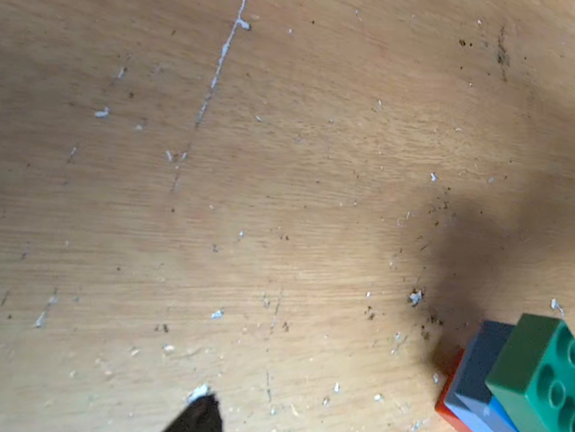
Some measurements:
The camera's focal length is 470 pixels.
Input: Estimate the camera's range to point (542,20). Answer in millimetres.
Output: 292 mm
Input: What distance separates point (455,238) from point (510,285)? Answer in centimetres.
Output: 5 cm
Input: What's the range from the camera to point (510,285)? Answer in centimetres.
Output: 27 cm
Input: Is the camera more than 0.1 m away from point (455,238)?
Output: Yes
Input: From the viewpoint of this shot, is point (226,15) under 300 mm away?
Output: Yes
